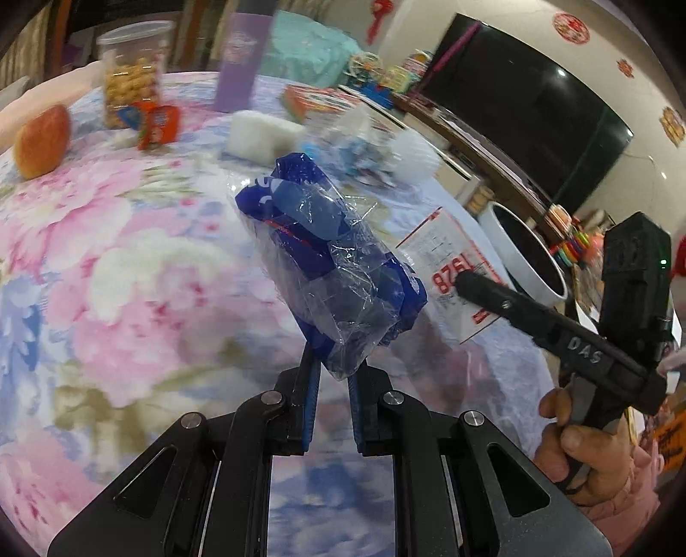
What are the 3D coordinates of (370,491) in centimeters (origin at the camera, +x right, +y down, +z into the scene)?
(2.2, 11.7, 11.2)

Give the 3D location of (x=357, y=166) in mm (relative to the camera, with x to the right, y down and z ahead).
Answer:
(30, -129, 272)

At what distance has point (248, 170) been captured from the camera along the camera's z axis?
23.4 cm

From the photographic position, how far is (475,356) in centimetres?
19.6

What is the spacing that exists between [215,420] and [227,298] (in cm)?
9.5

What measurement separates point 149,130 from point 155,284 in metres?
0.191

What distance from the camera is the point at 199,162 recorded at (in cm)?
22.0

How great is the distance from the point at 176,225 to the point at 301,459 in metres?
0.176

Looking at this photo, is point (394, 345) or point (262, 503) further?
point (394, 345)

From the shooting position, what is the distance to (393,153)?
0.836 feet

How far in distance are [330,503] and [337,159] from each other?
319mm

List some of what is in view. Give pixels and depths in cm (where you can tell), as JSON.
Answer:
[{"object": "dark trash bin", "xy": [532, 261]}, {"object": "crumpled blue plastic wrapper", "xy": [330, 266], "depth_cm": 9.6}, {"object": "carton", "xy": [454, 274], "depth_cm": 15.0}, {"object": "white foam block", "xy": [261, 137], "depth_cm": 22.5}, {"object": "apple", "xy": [41, 142]}, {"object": "purple tumbler", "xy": [240, 64], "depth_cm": 25.6}]

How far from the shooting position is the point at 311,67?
1338 mm

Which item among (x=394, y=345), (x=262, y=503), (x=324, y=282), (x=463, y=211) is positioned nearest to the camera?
(x=262, y=503)

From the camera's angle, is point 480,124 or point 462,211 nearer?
point 462,211

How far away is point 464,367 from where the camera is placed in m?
0.185

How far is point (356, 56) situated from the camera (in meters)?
1.349

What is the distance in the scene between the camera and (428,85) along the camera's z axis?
3.867 feet
